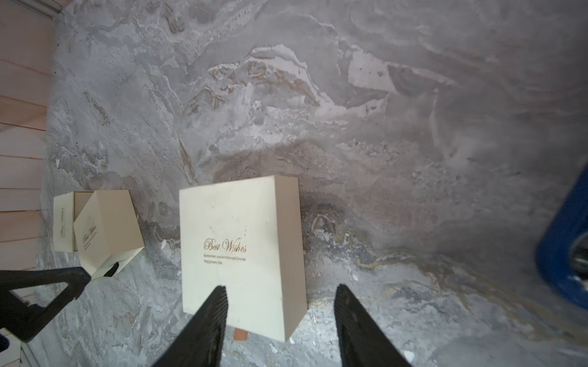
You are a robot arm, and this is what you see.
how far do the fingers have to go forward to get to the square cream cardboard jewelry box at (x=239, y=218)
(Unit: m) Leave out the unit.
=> 0.05
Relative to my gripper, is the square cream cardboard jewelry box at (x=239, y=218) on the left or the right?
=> left
